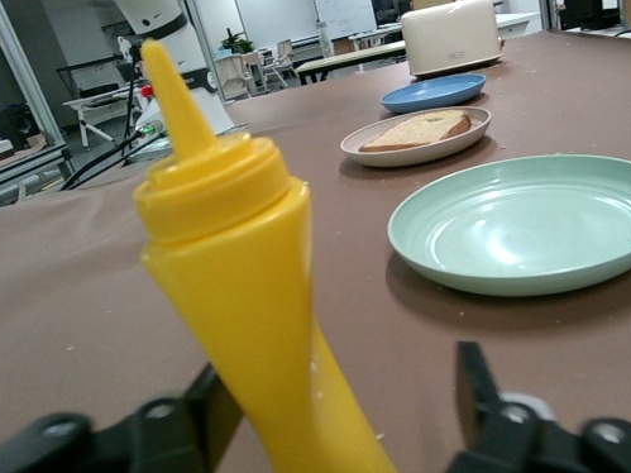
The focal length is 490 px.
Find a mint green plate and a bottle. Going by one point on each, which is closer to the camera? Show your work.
Mint green plate: pixel (545, 224), depth: about 35.8 cm
Bottle: pixel (225, 215), depth: about 8.6 cm
Comparison: 8.6 < 35.8
Answer: bottle
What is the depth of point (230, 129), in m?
1.116
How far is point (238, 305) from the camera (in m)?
0.095
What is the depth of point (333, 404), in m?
0.126
